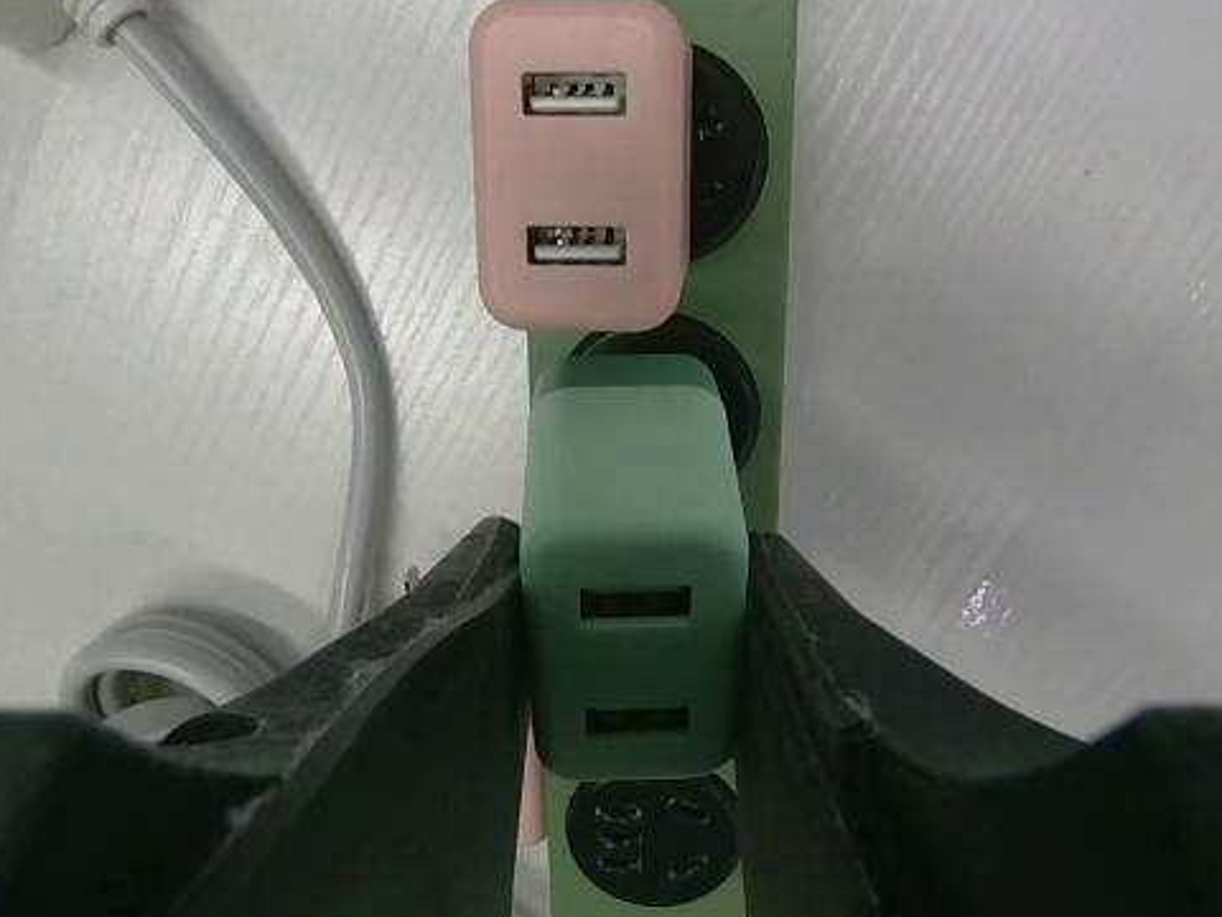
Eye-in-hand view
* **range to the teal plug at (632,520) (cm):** 11.3
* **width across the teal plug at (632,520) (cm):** 2.5
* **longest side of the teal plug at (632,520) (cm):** 5.6
